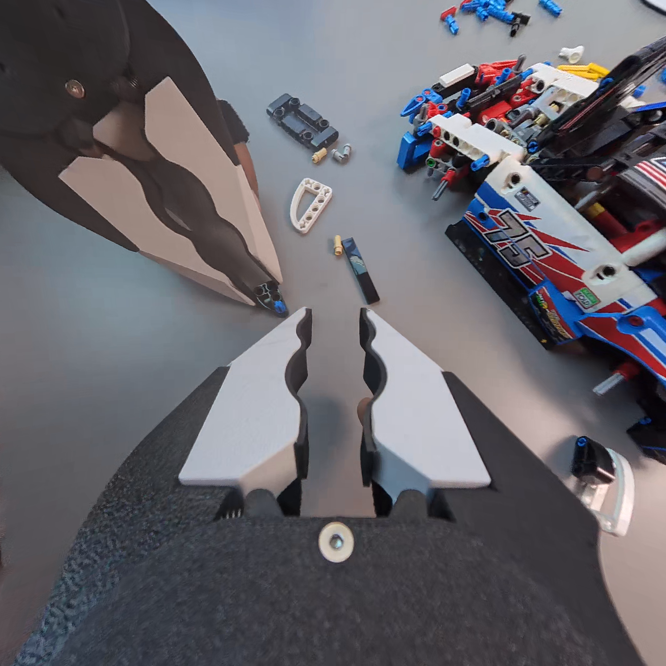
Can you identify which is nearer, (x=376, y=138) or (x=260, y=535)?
(x=260, y=535)

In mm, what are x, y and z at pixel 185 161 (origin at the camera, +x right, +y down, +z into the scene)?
(-69, -81, 140)

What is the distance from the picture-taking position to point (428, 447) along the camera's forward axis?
0.225ft

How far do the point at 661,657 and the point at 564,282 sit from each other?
0.577 ft

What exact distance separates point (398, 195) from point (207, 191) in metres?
0.126

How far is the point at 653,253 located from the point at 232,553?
0.603 ft

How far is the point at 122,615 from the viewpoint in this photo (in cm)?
4.2

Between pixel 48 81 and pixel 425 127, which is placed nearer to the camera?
pixel 48 81

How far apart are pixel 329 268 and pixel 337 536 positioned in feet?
0.529

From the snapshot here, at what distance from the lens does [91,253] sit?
20.3cm

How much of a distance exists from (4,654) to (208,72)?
0.390 m

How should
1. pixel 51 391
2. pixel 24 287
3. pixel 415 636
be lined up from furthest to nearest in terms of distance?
pixel 24 287 > pixel 51 391 > pixel 415 636

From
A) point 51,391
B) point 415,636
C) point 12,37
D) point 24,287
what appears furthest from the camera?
point 24,287

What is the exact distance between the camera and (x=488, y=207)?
16.7 centimetres

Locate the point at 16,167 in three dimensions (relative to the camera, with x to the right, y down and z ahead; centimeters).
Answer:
(-13.4, -7.0, 12.8)

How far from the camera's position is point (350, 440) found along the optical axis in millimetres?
160

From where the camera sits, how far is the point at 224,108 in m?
0.164

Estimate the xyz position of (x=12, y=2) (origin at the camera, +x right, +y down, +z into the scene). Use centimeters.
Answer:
(-11.5, -11.8, 10.9)

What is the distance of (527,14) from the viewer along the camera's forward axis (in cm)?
25.3

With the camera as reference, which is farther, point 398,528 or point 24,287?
point 24,287

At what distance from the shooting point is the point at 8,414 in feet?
0.569

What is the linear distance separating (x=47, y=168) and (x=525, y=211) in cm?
22.5

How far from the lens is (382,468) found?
0.072 metres
